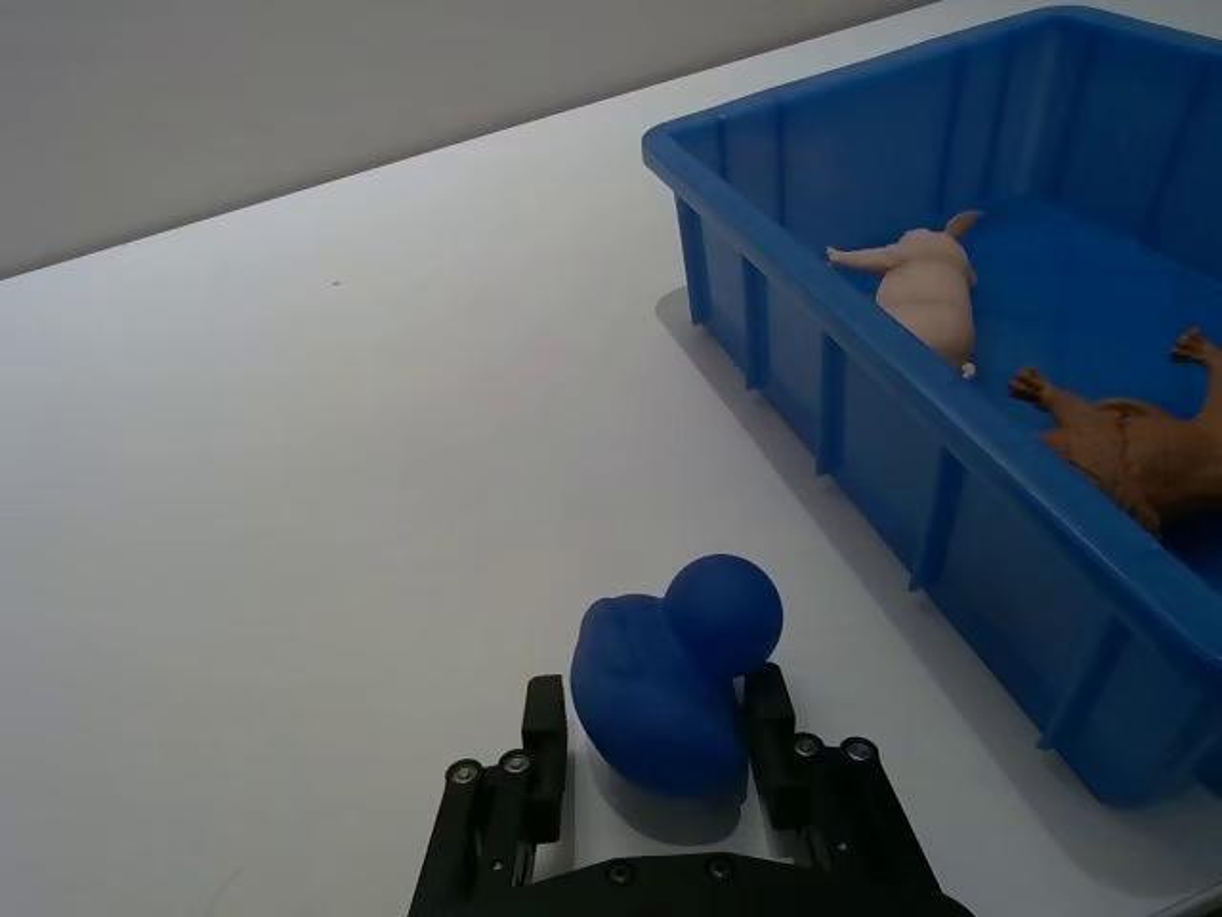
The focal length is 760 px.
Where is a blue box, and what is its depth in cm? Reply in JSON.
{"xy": [1066, 123], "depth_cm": 28.6}
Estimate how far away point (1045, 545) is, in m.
0.123
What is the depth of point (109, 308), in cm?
36.7
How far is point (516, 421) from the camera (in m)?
0.265
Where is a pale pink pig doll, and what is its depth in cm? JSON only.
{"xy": [927, 272], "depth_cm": 23.2}
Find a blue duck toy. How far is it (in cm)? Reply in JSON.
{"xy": [659, 663], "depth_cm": 15.9}
